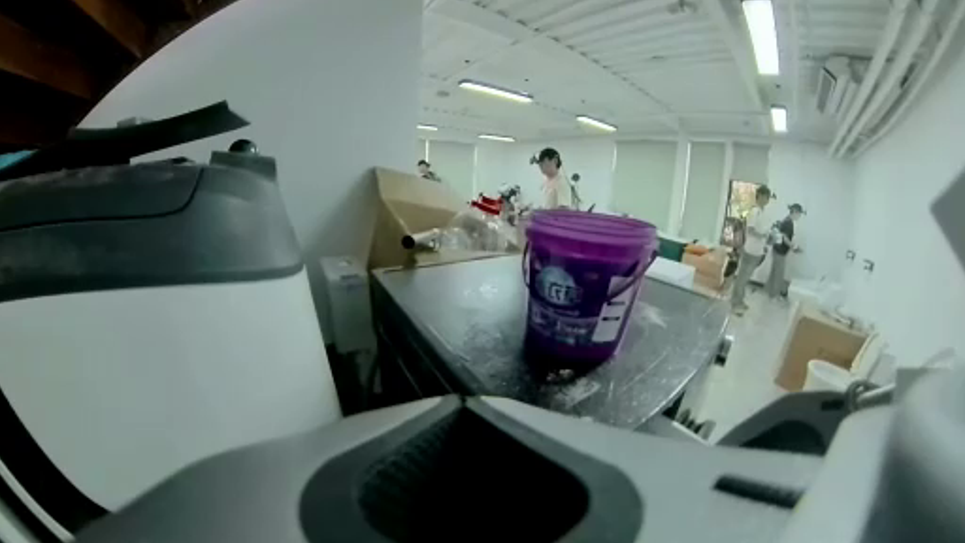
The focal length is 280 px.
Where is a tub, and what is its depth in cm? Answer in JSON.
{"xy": [585, 287], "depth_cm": 29.0}
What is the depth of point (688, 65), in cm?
226.1
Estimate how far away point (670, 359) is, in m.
0.31
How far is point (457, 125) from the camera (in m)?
5.01
